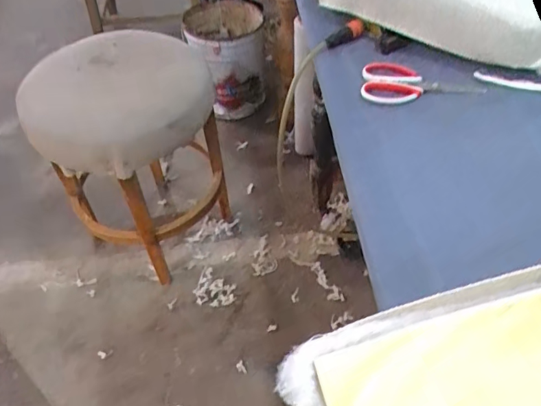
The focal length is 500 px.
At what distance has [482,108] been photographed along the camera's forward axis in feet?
2.588

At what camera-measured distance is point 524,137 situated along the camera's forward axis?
2.459 feet

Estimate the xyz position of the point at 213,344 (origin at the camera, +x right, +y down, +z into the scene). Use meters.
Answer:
(-0.156, 0.385, 1.362)

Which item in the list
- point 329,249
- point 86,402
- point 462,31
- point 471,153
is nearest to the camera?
point 471,153

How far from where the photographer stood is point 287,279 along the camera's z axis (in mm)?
1497

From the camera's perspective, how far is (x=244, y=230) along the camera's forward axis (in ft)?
5.231

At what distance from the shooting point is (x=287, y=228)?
5.307ft

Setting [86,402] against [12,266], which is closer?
[86,402]

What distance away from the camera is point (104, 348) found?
1368mm

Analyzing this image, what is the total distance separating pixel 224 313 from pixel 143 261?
320mm

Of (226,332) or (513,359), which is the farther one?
(226,332)

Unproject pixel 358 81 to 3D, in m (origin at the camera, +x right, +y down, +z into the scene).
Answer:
(0.144, -0.201, 0.826)

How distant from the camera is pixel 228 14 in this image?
5.653 feet

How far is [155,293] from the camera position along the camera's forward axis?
151.1 cm

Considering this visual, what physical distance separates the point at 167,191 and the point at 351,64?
1005 millimetres

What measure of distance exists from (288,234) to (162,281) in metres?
0.417

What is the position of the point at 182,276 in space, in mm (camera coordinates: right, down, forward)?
(-269, 227, 1540)

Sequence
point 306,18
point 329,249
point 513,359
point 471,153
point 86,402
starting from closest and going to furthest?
point 513,359 < point 471,153 < point 306,18 < point 86,402 < point 329,249

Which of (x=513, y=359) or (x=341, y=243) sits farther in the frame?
(x=341, y=243)

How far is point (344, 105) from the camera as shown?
767 mm

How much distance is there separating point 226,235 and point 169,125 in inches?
23.19

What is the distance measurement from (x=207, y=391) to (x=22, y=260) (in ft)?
2.402

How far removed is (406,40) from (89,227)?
91.5 centimetres
